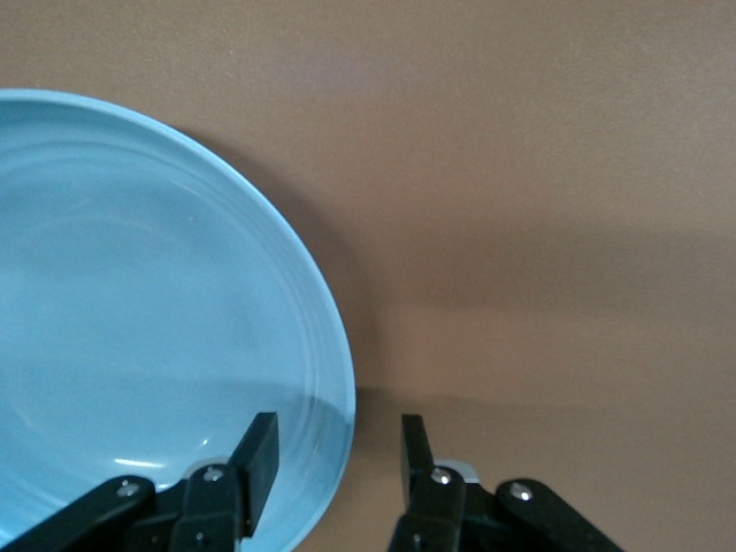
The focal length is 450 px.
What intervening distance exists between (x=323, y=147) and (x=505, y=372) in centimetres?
10.9

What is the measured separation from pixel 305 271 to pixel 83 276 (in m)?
0.09

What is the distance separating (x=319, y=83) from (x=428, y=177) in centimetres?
4.9

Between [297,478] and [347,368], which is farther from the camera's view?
[297,478]

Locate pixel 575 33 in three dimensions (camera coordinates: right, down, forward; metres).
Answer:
(0.066, -0.079, 0.142)

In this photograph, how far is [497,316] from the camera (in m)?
0.17

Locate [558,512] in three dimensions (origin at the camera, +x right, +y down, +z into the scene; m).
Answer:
(0.042, 0.053, 0.099)

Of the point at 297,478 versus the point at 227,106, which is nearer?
the point at 227,106

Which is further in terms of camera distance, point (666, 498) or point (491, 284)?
point (666, 498)

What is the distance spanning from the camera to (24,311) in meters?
0.17

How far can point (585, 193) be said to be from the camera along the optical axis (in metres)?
0.15

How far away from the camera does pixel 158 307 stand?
0.556ft

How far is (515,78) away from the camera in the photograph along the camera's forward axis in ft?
0.48

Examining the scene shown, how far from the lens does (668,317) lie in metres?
0.17

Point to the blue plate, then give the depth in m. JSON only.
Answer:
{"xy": [138, 323], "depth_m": 0.172}

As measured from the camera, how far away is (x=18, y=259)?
0.547ft

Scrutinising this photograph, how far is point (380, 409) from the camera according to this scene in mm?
180

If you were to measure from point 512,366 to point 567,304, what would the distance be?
32mm
